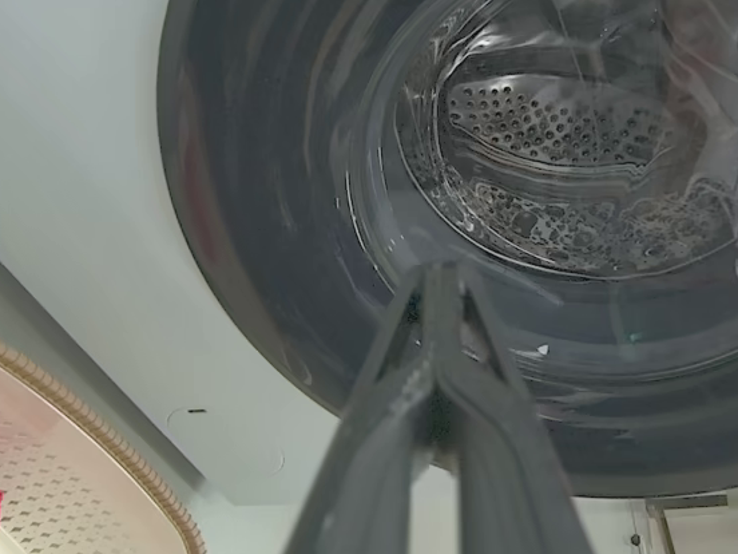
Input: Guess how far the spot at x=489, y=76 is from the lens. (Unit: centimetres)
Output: 37.3
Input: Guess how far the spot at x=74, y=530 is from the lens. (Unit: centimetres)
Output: 49.3
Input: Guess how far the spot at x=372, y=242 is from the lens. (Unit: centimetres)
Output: 42.2
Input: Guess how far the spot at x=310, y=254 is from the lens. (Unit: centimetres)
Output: 42.2
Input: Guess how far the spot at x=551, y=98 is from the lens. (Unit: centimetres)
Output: 38.5
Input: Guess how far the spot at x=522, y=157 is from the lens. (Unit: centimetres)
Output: 41.4
